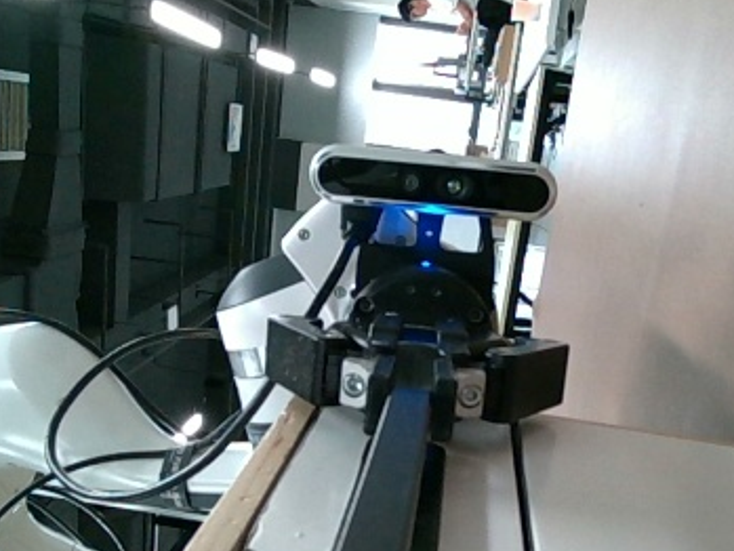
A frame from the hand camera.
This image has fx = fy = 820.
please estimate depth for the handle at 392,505 around 17.8 centimetres
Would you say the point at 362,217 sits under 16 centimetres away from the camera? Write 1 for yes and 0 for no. 0
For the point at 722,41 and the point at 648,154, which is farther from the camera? the point at 648,154
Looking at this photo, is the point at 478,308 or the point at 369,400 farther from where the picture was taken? the point at 478,308
